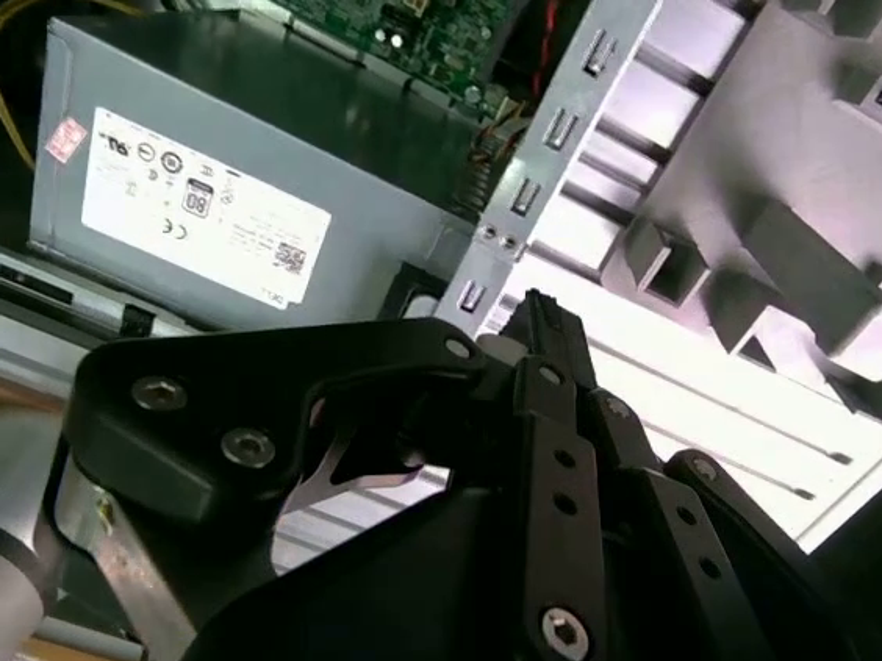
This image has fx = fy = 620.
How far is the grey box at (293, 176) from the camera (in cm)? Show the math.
True size: about 13.6 cm
Opposite edges: (37, 152), (454, 191)
Size in the image = sqrt((454 - 37)^2 + (191 - 152)^2) = 419 px
Depth = focal length * true size / size in the image = 620 * 13.6 / 419 = 20.1 cm
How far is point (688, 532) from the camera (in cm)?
9.2
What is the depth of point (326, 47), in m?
0.311
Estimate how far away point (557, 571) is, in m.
0.073
